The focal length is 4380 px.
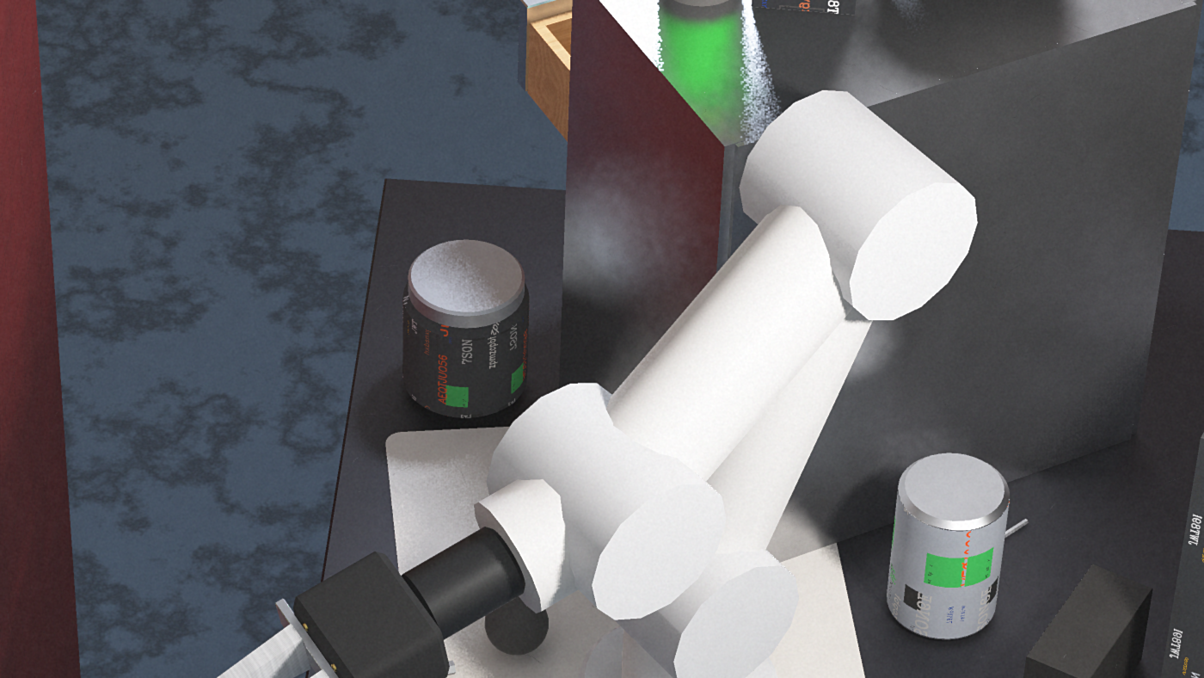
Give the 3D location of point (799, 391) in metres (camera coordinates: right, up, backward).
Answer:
(0.122, -0.032, -2.703)

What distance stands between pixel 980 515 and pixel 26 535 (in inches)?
32.70

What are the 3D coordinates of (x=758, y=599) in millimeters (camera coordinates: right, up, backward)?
(99, -164, -2767)

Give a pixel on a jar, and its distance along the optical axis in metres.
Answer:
(465, 329), 3.043 metres

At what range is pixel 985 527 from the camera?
2.884m

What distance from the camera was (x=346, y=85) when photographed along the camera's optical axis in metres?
4.494

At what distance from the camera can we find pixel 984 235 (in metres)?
2.891

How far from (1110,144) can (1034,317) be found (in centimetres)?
14.2

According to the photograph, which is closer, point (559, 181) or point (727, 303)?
point (727, 303)

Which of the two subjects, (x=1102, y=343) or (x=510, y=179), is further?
(x=510, y=179)

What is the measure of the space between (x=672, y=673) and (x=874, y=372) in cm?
28.2

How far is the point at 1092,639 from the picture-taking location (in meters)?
2.860

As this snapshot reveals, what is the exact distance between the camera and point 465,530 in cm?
301.4

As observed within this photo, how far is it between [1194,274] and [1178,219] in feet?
3.745

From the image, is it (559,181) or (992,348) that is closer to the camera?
(992,348)

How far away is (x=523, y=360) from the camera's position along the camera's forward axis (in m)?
3.094

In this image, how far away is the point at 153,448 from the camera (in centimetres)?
407.6

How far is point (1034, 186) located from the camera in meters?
2.885
